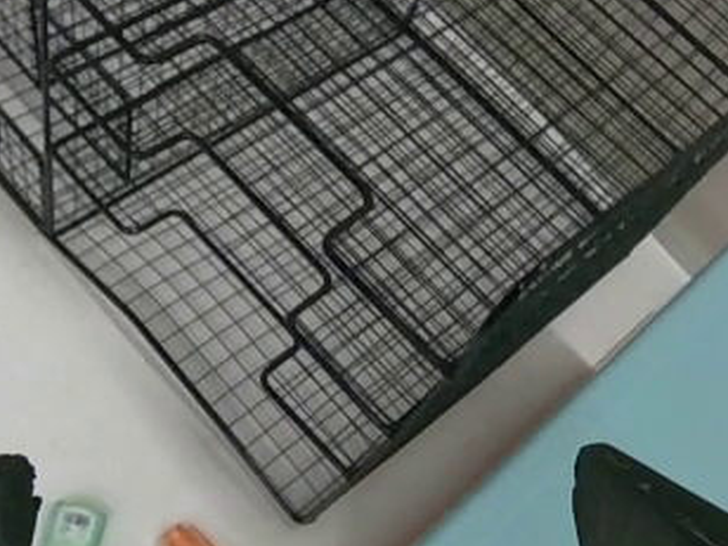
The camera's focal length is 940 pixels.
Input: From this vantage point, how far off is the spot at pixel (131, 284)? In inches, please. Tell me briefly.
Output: 20.5 inches, roughly.
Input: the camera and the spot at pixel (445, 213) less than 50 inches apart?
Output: Yes
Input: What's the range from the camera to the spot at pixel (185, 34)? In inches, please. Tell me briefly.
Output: The spot at pixel (185, 34) sits about 24.5 inches away.
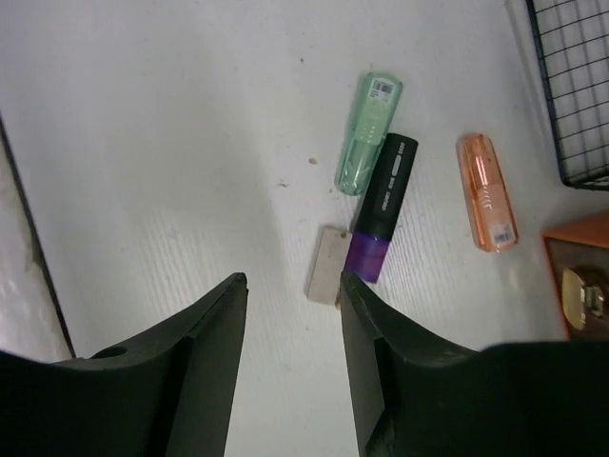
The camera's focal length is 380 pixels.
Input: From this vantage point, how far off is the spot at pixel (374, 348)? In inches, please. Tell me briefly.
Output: 2.9 inches, roughly.
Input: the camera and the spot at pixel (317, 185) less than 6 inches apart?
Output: No
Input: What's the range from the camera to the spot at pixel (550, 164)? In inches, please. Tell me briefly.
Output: The spot at pixel (550, 164) sits about 10.8 inches away.
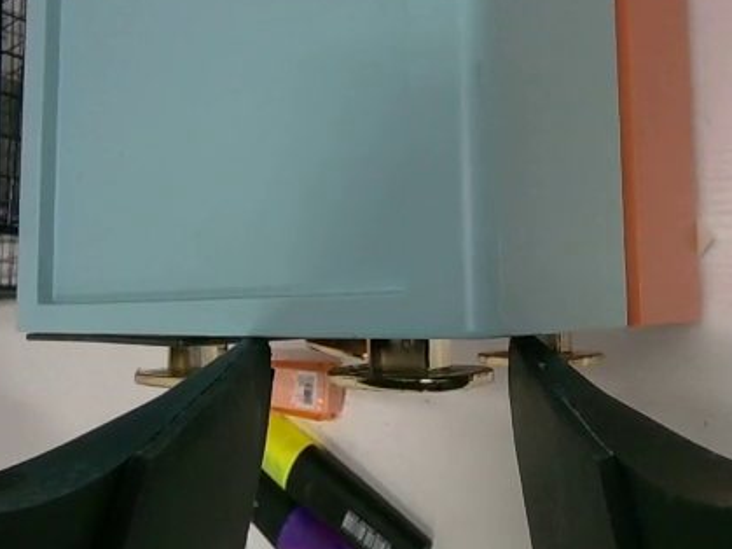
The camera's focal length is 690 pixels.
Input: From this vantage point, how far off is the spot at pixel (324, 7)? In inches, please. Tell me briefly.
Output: 5.6 inches, roughly.
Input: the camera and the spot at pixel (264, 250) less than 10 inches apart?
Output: Yes
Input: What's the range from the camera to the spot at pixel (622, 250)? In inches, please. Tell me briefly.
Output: The spot at pixel (622, 250) sits about 6.5 inches away.
